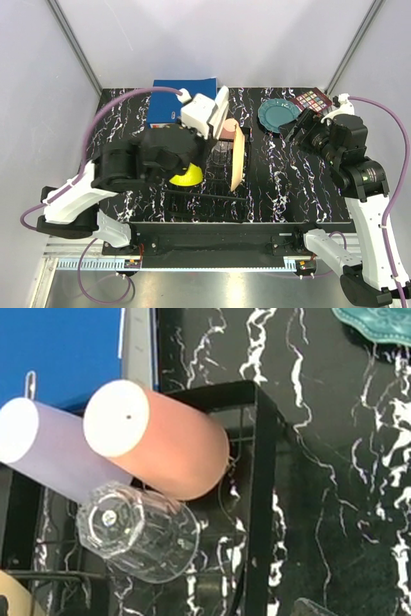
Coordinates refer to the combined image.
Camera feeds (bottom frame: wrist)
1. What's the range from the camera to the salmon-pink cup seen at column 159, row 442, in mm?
436 mm
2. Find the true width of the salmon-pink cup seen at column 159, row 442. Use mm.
73 mm
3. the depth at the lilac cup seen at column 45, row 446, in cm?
47.9 cm
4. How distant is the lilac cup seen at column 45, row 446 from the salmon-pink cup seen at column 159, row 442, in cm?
10.7 cm
